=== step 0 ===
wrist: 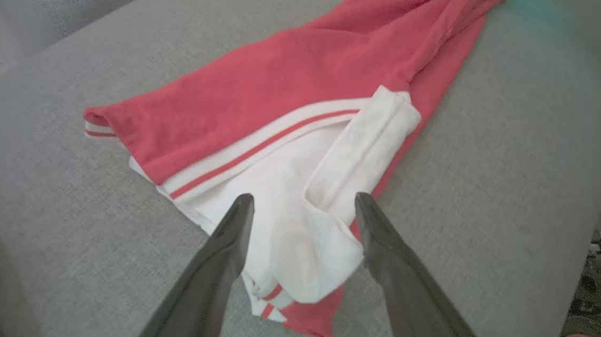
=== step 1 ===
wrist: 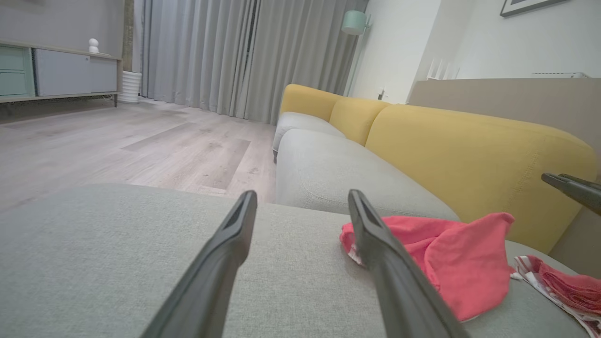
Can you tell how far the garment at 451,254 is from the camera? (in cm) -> 32.0 centimeters
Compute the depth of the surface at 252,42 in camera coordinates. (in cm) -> 321.9 centimeters
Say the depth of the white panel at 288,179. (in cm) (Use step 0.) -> 14.0 centimeters
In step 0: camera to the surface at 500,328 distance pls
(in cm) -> 13.8 centimeters
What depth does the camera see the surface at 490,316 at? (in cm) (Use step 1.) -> 26.8 centimeters
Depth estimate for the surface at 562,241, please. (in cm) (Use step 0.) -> 16.4 centimeters
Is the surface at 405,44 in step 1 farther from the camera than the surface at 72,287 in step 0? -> Yes
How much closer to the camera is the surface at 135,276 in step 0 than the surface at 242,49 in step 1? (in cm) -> 308.8 centimeters
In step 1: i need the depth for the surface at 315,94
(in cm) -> 271.7 centimeters
